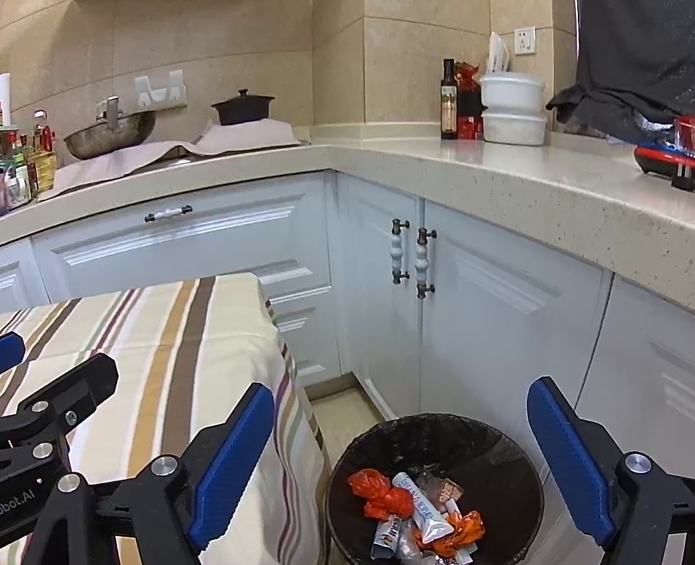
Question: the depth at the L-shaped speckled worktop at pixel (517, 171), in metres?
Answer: 0.364m

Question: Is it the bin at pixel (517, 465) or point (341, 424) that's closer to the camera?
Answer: The bin at pixel (517, 465)

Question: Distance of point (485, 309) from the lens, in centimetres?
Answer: 48.5cm

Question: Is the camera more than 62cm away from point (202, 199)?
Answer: Yes

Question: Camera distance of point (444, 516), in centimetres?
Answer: 45.2cm

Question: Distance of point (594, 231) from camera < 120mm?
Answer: No

